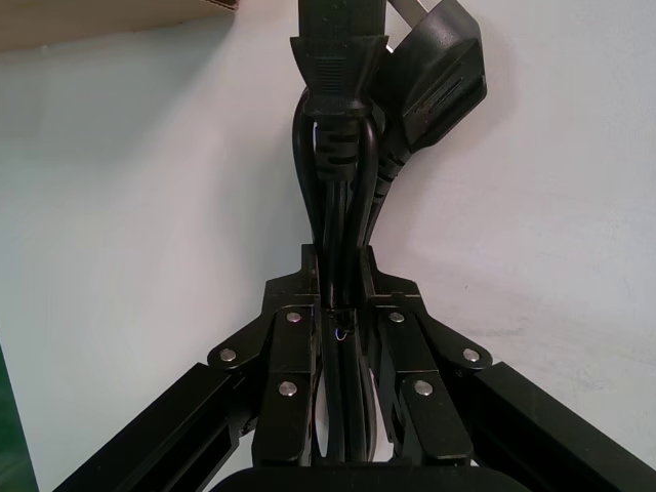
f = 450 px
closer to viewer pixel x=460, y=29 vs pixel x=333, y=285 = Pixel x=460, y=29.
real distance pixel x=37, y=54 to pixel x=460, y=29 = 21.8 cm.
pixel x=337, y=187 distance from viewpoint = 13.7 cm.
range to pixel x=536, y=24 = 14.3 cm.
